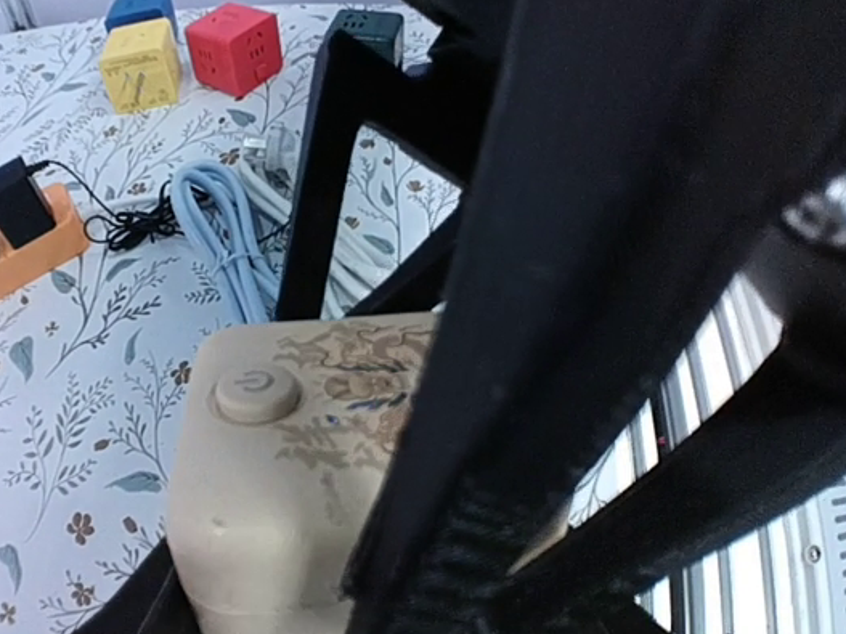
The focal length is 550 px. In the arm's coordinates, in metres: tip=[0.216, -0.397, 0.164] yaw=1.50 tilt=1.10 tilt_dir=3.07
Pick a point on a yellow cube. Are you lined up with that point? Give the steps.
Yellow cube: pixel (142, 73)
Spot straight below the gripper: (372, 544)
Gap right in the picture ≈ -0.196 m
Gap up in the picture ≈ 0.369 m
Picture right, in the arm's axes = (cos(yaw), sin(yaw)) = (cos(1.50), sin(1.50)) = (0.071, 0.997)
Picture up, in the arm's axes = (-sin(yaw), cos(yaw)) = (-0.997, 0.071)
Move = gap right × picture right + gap up × picture up = -0.196 × (0.071, 0.997) + 0.369 × (-0.997, 0.071) = (-0.382, -0.169) m
New position = tip + move = (0.216, -0.397) + (-0.382, -0.169) = (-0.166, -0.566) m
Length of the move = √((-0.382)² + (-0.169)²) = 0.418 m
Lined up (within 0.02 m)? 0.418 ≥ 0.02, so no
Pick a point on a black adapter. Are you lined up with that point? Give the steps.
Black adapter: pixel (13, 201)
Spot straight below the gripper: (372, 544)
Gap right in the picture ≈ -0.222 m
Gap up in the picture ≈ 0.192 m
Picture right, in the arm's axes = (cos(yaw), sin(yaw)) = (cos(1.50), sin(1.50)) = (0.071, 0.997)
Picture up, in the arm's axes = (-sin(yaw), cos(yaw)) = (-0.997, 0.071)
Move = gap right × picture right + gap up × picture up = -0.222 × (0.071, 0.997) + 0.192 × (-0.997, 0.071) = (-0.207, -0.208) m
New position = tip + move = (0.216, -0.397) + (-0.207, -0.208) = (0.009, -0.605) m
Length of the move = √((-0.207)² + (-0.208)²) = 0.293 m
Lined up (within 0.02 m)? 0.293 ≥ 0.02, so no
